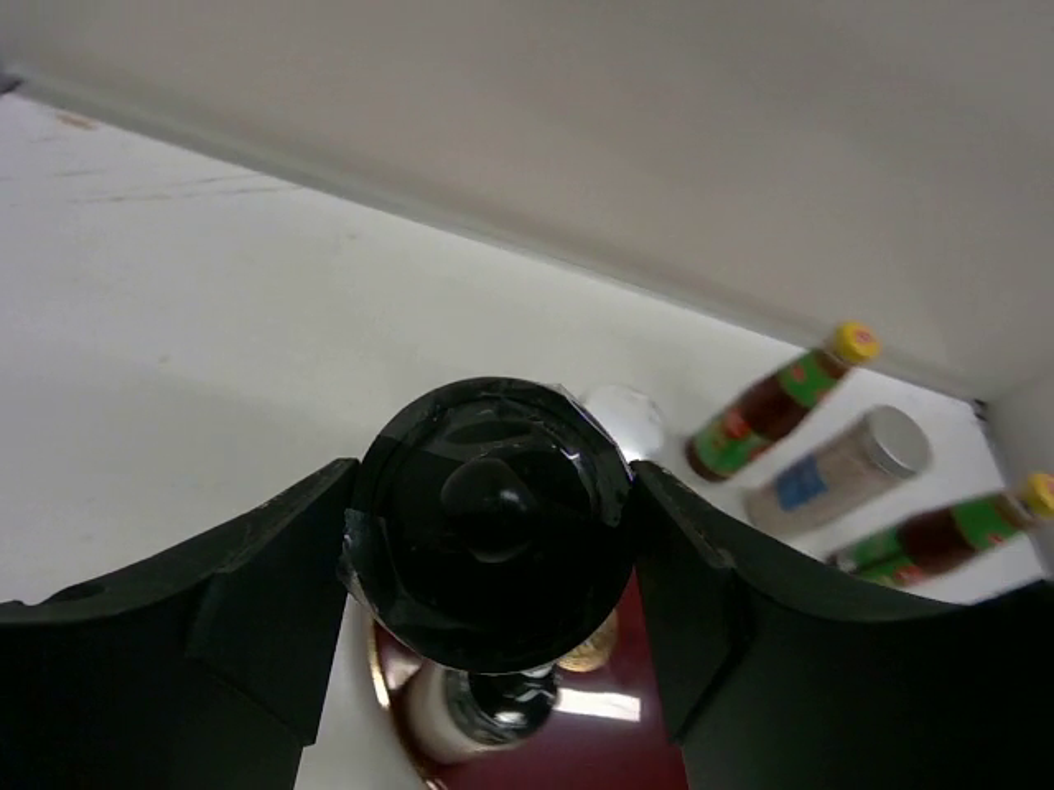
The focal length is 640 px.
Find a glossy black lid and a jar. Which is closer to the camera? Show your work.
Glossy black lid: at (488, 555), depth: about 12.4 cm
Jar: at (883, 448), depth: about 46.6 cm
Comparison: 12.4 < 46.6
Answer: glossy black lid
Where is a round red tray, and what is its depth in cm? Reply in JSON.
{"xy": [601, 739], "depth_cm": 42.4}
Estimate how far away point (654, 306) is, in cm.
69.1
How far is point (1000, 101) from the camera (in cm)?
52.2
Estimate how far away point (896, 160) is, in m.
0.573
